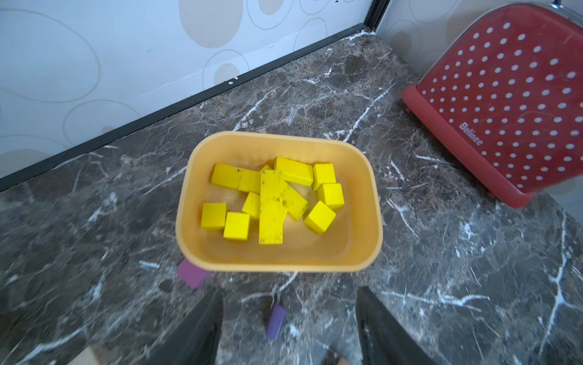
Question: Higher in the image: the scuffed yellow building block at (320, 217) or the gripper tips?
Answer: the scuffed yellow building block at (320, 217)

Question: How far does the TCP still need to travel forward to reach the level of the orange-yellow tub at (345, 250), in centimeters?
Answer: 16.3 centimeters

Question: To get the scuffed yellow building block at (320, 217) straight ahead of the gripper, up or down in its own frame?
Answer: down

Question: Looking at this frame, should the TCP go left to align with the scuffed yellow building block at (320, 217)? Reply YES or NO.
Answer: NO

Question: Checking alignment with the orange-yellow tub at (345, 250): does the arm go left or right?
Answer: right

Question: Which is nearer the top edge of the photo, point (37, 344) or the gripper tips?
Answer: the gripper tips

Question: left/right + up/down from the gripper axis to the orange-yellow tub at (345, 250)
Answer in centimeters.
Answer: 8.2 centimeters to the right, then 13.2 centimeters down

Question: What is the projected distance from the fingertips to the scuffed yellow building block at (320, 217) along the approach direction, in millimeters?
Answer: 169 millimeters

